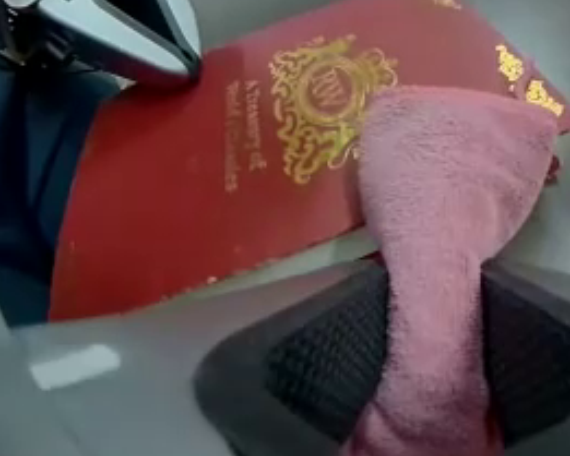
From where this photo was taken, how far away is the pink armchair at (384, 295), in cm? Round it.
The camera can't see the pink armchair from here.
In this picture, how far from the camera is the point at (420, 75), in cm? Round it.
14 centimeters.
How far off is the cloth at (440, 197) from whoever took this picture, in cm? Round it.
10 centimeters.
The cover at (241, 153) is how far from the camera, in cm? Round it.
17 centimeters.
